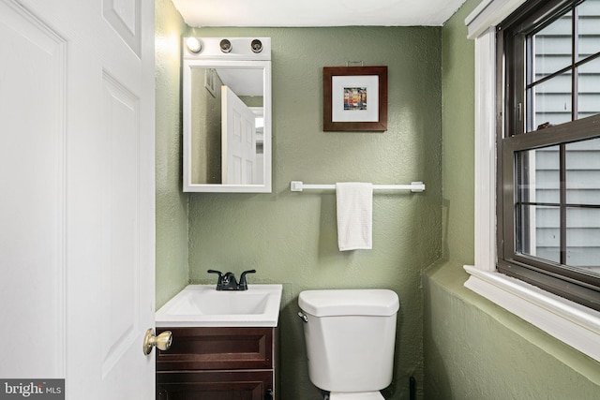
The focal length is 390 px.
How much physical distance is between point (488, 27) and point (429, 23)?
56 centimetres

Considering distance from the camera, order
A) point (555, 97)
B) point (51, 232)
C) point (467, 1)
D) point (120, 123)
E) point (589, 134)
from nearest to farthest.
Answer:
point (51, 232)
point (120, 123)
point (589, 134)
point (555, 97)
point (467, 1)

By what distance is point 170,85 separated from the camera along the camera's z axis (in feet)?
5.97

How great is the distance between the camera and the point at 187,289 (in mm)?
1996

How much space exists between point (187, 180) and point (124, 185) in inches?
46.3

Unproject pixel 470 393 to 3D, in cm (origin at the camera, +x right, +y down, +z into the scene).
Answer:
(67, 76, 156)

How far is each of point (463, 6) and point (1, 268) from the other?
2032 millimetres

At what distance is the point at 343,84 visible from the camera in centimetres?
210

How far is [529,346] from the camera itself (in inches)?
46.3

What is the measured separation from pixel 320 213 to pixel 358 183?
26 cm

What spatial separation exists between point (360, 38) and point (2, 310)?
2.04m

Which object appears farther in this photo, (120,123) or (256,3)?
(256,3)

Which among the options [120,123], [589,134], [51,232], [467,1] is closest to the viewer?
[51,232]

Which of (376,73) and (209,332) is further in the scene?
(376,73)

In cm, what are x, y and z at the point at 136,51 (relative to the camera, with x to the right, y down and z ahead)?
(-36, -32, 86)

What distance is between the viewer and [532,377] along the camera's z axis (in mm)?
1163

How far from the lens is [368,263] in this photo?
6.97 feet

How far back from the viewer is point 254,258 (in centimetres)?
211

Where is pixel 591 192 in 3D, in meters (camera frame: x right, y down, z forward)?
(0.86, -0.02, 1.17)

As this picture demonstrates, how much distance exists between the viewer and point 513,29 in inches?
59.7

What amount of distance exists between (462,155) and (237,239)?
1.21 meters

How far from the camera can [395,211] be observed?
2.12 meters

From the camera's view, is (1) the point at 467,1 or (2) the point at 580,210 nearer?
(2) the point at 580,210
